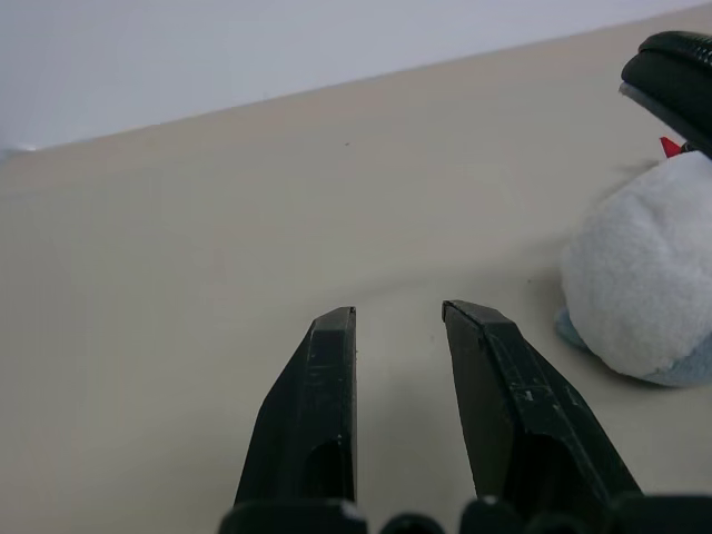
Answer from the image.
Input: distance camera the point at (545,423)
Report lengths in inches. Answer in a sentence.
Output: The distance between the lens and the point at (545,423) is 2.4 inches.
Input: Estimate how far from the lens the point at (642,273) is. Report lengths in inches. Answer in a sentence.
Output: The point at (642,273) has a depth from the camera of 5.0 inches.
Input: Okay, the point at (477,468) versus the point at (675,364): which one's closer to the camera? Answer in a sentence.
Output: Weighing the point at (477,468) against the point at (675,364) for camera distance, the nearer is the point at (477,468).
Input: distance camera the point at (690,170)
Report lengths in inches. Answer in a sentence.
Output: Relative to the camera, the point at (690,170) sits at a depth of 5.0 inches.
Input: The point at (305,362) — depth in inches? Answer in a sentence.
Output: The depth of the point at (305,362) is 2.9 inches.
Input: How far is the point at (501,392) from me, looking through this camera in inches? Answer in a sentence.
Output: The picture puts the point at (501,392) at a depth of 2.6 inches.
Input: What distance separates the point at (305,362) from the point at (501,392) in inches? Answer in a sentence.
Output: The direct distance between the point at (305,362) and the point at (501,392) works out to 1.2 inches.
